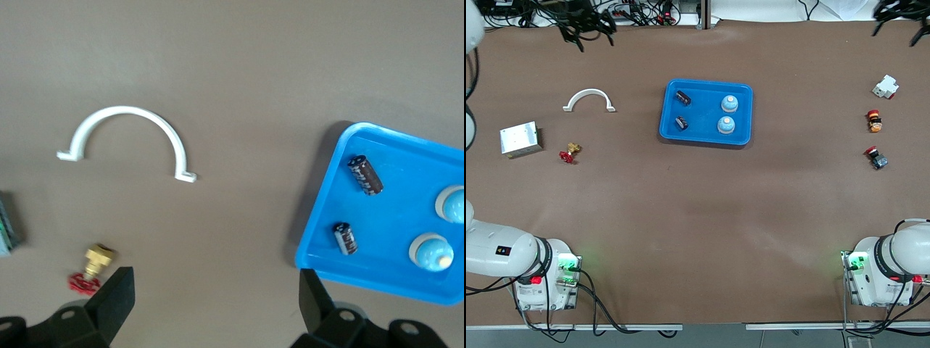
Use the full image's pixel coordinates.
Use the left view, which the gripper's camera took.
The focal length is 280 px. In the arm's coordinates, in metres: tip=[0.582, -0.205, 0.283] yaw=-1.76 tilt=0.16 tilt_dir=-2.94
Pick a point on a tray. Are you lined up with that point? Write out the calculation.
Tray: at (395, 217)
Where the gripper would land: (216, 174)
Error right in the image ~ 0.304 m
Error up in the image ~ -0.085 m
Image right, in the arm's axes = (cos(yaw), sin(yaw)) = (cos(-1.76), sin(-1.76)) = (-0.188, -0.982)
Image up, in the arm's axes = (-sin(yaw), cos(yaw)) = (0.982, -0.188)
Move = error right * image right + error up * image up = 0.304 * (-0.188, -0.982) + (-0.085) * (0.982, -0.188) = (-0.141, -0.283) m
Goal = tip + move = (0.582, -0.205) + (-0.141, -0.283) = (0.441, -0.488) m
Distance to move = sqrt((-0.141)**2 + (-0.283)**2) = 0.316 m
Lined up (within 0.02 m)? 0.316 >= 0.02, so no
